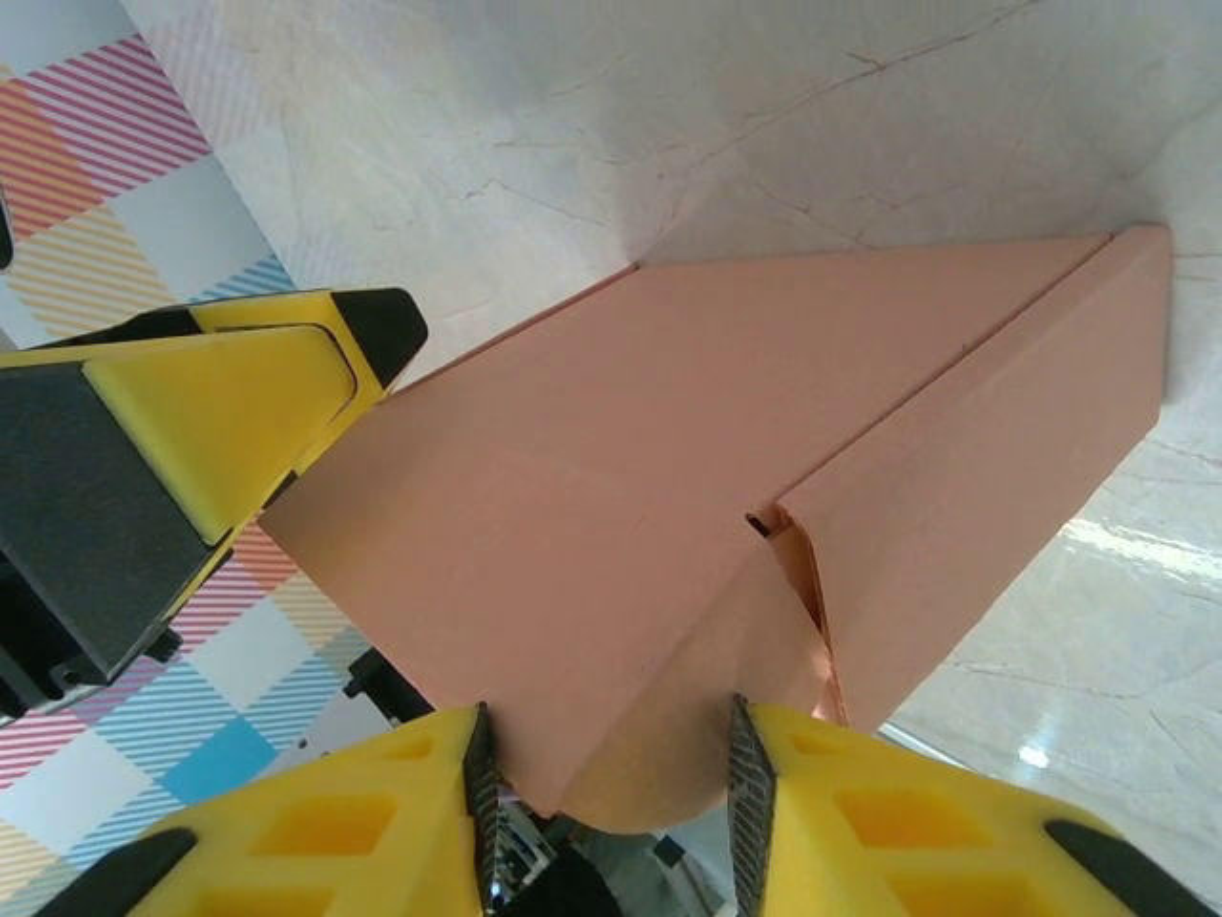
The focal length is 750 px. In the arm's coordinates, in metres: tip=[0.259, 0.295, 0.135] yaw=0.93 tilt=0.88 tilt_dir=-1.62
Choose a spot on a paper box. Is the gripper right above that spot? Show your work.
Paper box: pixel (541, 526)
Spot straight below the gripper: (1067, 276)
Offset right in the picture ≈ -0.034 m
Offset up in the picture ≈ -0.005 m
Picture right, in the arm's axes = (cos(yaw), sin(yaw)) = (cos(0.93), sin(0.93)) = (0.598, 0.802)
Picture up, in the arm's axes = (-sin(yaw), cos(yaw)) = (-0.802, 0.598)
Move = offset right × picture right + offset up × picture up = -0.034 × (0.598, 0.802) + (-0.005) × (-0.802, 0.598) = (-0.016, -0.030) m
Goal = tip + move = (0.259, 0.295) + (-0.016, -0.030) = (0.243, 0.265) m
Length of the move = √((-0.016)² + (-0.030)²) = 0.034 m
Lined up (within 0.02 m)? 0.034 ≥ 0.02, so no
